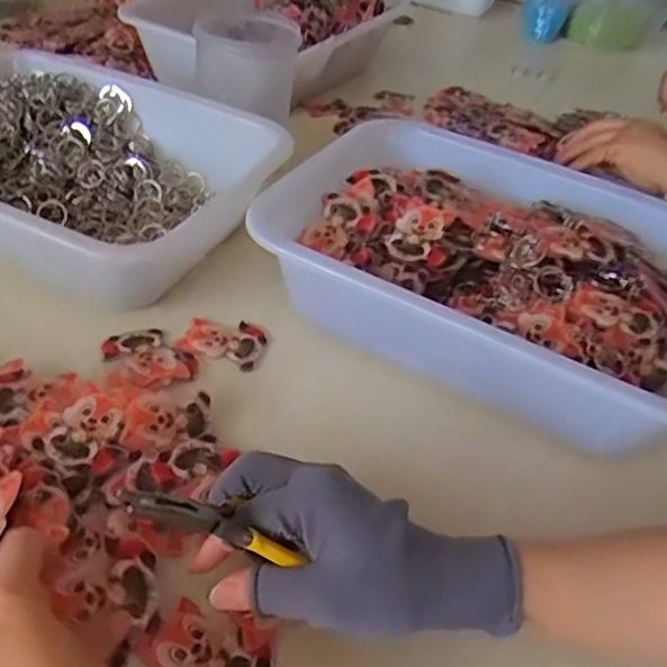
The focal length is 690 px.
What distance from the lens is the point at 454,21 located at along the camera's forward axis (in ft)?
3.669

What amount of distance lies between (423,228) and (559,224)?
100mm

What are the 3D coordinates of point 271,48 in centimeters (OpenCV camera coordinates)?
(-5.8, -26.2, 64.3)

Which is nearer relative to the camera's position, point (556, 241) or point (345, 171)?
point (556, 241)

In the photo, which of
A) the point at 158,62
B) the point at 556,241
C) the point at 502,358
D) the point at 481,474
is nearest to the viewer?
the point at 502,358

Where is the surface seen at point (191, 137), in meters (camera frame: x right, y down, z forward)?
(-0.131, -0.180, 0.632)

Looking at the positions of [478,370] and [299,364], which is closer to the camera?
[478,370]

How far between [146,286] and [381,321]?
162 millimetres

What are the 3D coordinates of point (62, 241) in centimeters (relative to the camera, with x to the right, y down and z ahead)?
(-17.7, -6.0, 43.8)

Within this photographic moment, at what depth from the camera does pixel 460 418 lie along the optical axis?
0.470 m

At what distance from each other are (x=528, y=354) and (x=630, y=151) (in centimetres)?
36.0

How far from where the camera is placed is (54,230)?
440mm

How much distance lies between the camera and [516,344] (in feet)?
1.366

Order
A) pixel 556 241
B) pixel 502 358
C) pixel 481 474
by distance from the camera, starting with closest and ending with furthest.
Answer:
pixel 502 358 < pixel 481 474 < pixel 556 241

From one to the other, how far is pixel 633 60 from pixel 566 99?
0.102 meters

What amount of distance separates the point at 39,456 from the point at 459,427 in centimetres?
26.5

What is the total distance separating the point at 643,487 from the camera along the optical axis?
1.462 feet

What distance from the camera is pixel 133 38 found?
85.3cm

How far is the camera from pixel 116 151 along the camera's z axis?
0.609m

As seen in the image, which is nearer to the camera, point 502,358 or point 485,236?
point 502,358

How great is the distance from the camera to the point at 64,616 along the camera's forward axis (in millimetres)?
316

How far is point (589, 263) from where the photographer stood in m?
0.525

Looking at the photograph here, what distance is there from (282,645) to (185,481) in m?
0.105
